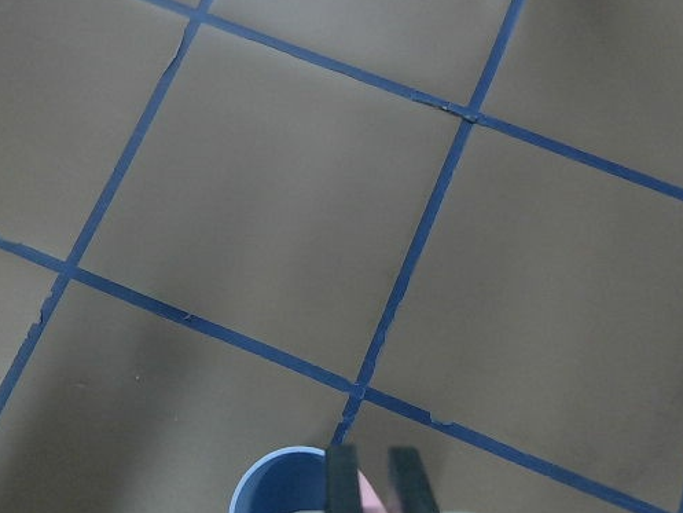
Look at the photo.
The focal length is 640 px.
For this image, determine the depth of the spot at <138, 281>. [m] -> By my estimate, the spot at <138, 281> is 0.485 meters from the camera.
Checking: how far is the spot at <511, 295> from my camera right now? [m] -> The spot at <511, 295> has a depth from the camera of 0.488 meters.
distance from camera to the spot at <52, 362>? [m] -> The z-distance from the camera to the spot at <52, 362> is 0.471 meters.
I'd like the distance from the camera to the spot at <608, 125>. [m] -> The spot at <608, 125> sits 0.520 meters from the camera.
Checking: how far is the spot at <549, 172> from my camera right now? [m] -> The spot at <549, 172> is at a depth of 0.510 meters.
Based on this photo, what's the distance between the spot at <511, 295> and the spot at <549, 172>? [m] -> The 3D distance between the spot at <511, 295> and the spot at <549, 172> comes to 0.104 meters.
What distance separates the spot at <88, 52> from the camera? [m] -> The distance from the camera to the spot at <88, 52> comes out to 0.527 meters.
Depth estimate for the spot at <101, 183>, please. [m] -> The camera sees the spot at <101, 183> at a depth of 0.502 meters.
